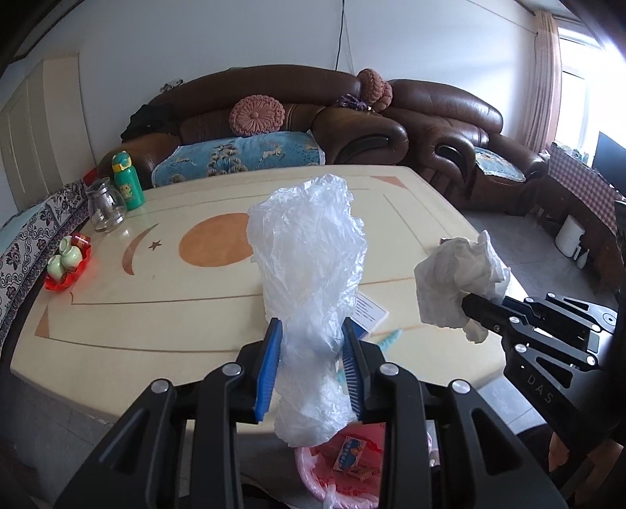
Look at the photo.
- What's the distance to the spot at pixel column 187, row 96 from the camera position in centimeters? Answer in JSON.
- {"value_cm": 127.7}
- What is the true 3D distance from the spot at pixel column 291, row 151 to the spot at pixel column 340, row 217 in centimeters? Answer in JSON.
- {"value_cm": 113.1}
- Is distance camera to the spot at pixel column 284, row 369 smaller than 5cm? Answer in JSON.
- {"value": false}
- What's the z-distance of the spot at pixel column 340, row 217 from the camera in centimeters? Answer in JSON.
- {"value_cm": 13.2}
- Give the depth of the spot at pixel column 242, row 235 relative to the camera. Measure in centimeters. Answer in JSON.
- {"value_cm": 51.1}
